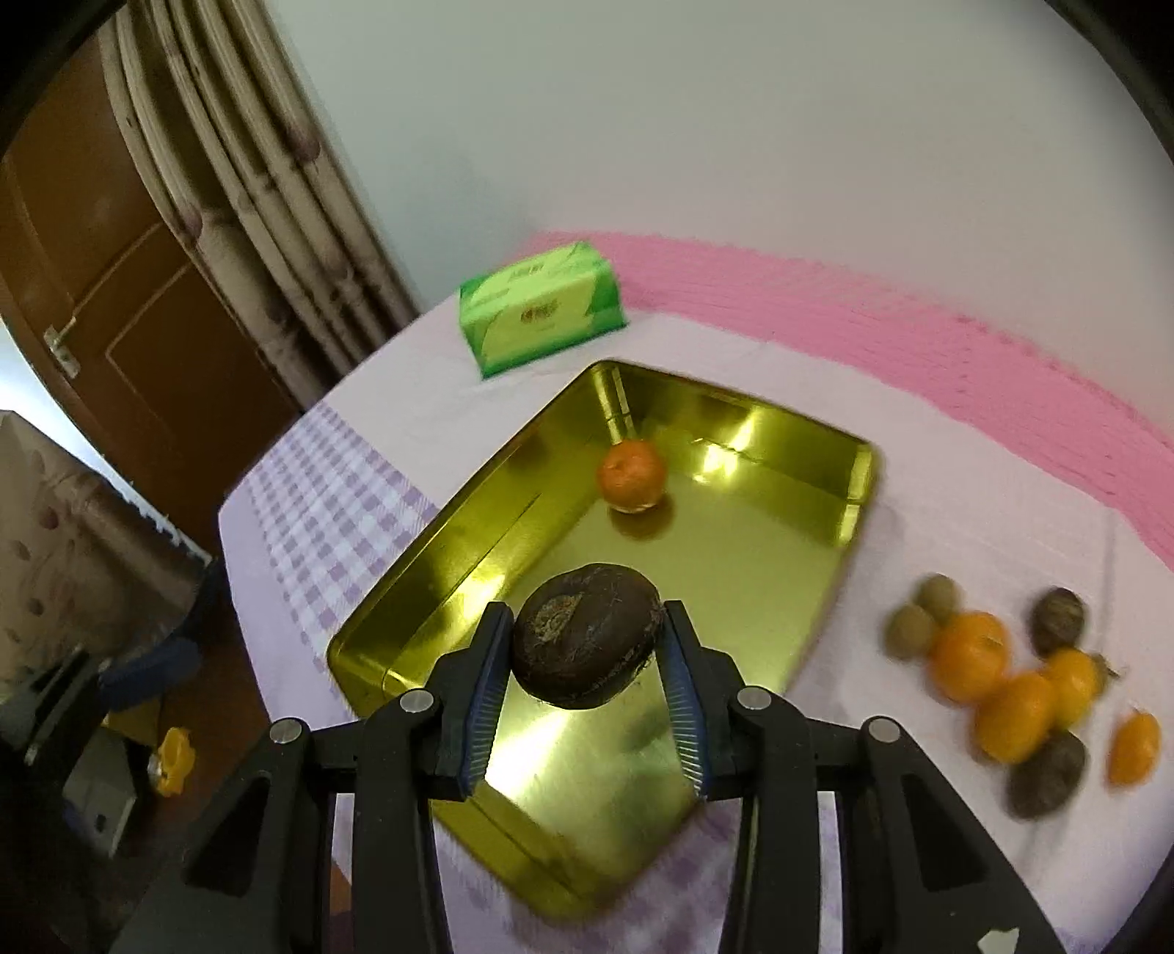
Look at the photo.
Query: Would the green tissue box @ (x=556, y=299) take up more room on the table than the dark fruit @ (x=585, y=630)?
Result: yes
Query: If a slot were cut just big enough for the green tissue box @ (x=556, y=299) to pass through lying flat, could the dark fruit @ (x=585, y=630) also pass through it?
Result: yes
